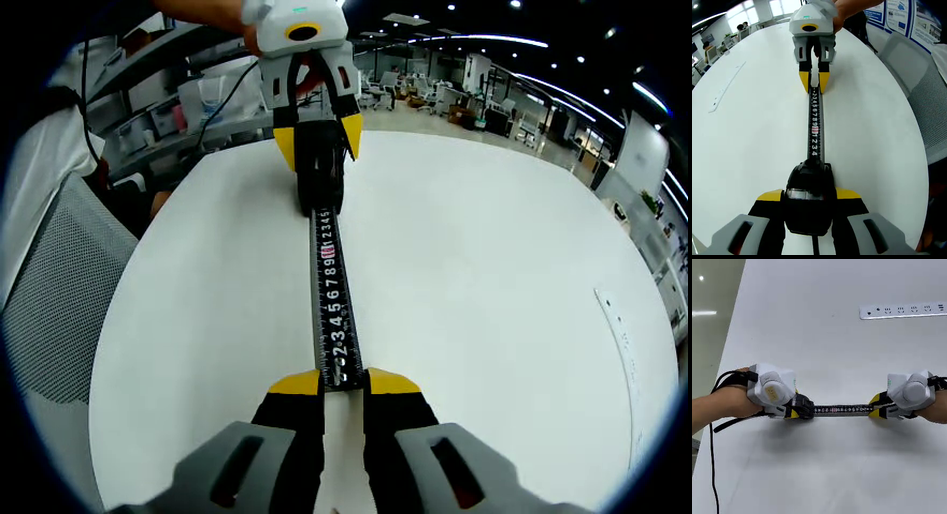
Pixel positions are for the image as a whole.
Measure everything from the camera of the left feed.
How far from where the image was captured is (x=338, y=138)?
0.611 feet

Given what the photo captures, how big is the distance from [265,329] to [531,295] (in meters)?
0.232

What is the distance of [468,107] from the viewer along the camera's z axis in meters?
3.374

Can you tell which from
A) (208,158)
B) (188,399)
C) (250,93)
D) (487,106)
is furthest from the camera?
(487,106)

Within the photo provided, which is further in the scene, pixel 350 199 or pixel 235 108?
pixel 235 108

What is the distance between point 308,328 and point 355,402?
6.0 centimetres

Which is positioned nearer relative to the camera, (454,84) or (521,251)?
(521,251)

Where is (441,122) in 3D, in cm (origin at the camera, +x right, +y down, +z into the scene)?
(181.0, -278.5, 355.4)

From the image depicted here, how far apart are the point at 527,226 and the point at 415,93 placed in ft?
18.764

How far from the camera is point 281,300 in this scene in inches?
6.40

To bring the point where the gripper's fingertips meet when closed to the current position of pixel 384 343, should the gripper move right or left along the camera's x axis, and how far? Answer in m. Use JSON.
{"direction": "right", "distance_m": 0.020}

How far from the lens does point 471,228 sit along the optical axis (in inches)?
8.77

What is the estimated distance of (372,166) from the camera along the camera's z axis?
304 millimetres

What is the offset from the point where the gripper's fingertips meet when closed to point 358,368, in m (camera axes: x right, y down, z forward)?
(0.002, -0.002, -0.005)

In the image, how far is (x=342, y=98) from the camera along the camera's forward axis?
0.582ft

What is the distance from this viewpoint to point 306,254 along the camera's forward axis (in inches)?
7.59

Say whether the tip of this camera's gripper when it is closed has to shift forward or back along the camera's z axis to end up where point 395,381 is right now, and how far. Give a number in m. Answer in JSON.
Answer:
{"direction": "back", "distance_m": 0.035}

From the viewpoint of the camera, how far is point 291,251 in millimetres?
195

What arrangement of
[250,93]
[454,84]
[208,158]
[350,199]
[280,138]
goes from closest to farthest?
[280,138] < [350,199] < [208,158] < [250,93] < [454,84]

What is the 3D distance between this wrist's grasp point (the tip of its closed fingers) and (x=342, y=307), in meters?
0.040

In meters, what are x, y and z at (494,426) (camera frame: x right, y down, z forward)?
(0.096, 0.108, 0.098)

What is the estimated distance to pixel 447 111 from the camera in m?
3.822

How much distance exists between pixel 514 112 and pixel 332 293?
638.0cm

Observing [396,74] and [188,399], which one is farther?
[396,74]

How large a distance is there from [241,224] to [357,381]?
7.56 inches

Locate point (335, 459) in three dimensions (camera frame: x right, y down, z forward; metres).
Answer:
(-0.007, 0.110, 0.093)

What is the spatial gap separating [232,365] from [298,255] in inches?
4.12
